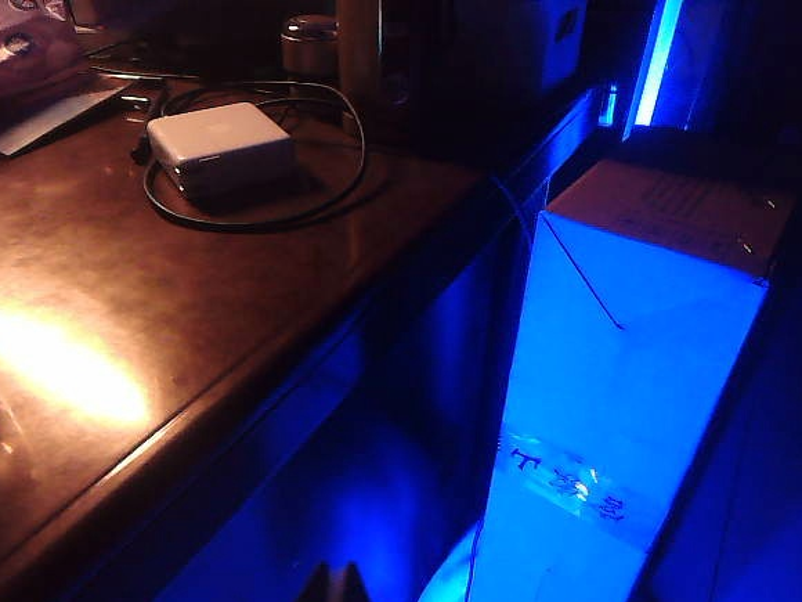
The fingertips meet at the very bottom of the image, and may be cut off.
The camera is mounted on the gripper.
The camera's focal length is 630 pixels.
For the fingertips to be even with the tall blue-lit cardboard box at x=621, y=403, the arm must advance 233 millimetres.
Aligning the TCP with the tall blue-lit cardboard box at x=621, y=403 requires a shift to the right.
